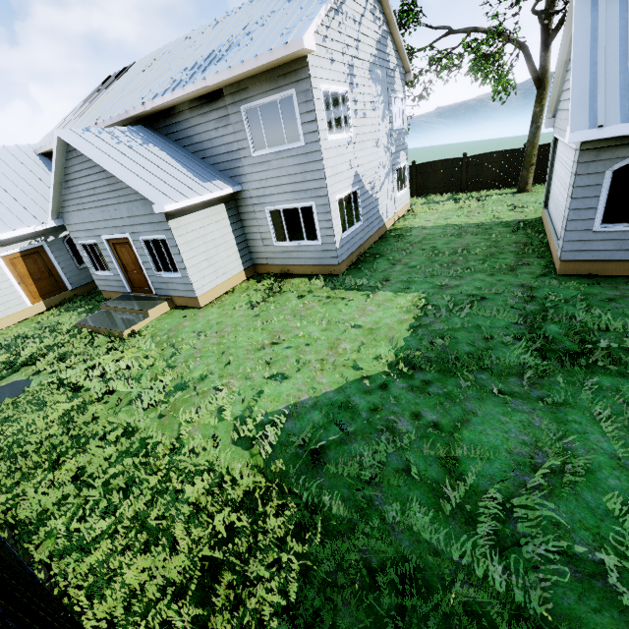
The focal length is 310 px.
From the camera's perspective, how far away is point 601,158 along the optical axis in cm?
670

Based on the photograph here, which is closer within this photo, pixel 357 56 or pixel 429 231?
pixel 357 56

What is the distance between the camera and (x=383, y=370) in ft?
20.1

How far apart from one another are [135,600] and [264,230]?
33.2 feet

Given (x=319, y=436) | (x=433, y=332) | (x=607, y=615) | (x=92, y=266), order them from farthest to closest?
(x=92, y=266) → (x=433, y=332) → (x=319, y=436) → (x=607, y=615)

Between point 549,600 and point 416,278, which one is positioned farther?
point 416,278

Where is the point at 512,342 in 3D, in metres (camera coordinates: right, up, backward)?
(3.88, -0.55, -6.16)

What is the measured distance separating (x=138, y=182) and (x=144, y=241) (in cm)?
202

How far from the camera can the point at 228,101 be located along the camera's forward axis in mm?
9734

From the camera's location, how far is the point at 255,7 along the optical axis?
36.7 feet

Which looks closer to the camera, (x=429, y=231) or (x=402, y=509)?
(x=402, y=509)

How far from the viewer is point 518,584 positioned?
320 centimetres

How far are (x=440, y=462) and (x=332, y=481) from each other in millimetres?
1524

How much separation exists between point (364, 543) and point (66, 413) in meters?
6.84

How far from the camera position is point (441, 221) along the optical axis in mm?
14445

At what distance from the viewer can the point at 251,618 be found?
10.6 ft

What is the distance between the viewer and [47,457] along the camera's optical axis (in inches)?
231

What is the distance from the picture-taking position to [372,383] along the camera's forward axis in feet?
19.2

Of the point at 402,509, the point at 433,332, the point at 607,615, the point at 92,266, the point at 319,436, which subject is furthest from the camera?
the point at 92,266

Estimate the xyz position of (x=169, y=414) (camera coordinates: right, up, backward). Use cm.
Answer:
(-297, -204, -644)

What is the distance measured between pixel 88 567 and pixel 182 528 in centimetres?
120

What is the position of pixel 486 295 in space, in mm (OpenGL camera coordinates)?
(4339, 485, -7957)

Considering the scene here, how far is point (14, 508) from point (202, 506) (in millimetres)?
3148
